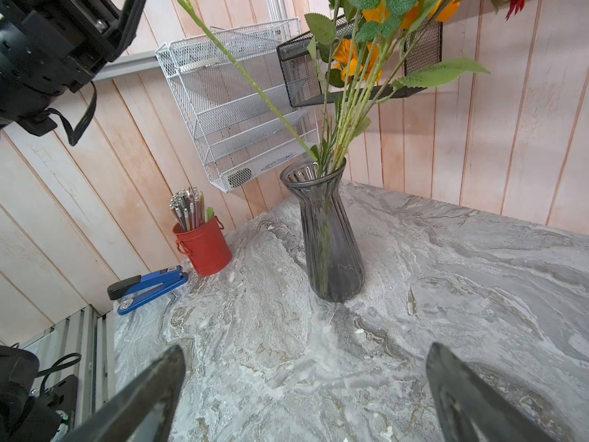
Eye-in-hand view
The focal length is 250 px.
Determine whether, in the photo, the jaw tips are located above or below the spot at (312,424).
above

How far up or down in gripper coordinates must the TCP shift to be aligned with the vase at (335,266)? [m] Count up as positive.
-0.149

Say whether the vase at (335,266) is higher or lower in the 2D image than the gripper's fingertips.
higher

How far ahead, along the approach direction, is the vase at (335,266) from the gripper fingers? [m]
0.254

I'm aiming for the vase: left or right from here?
right

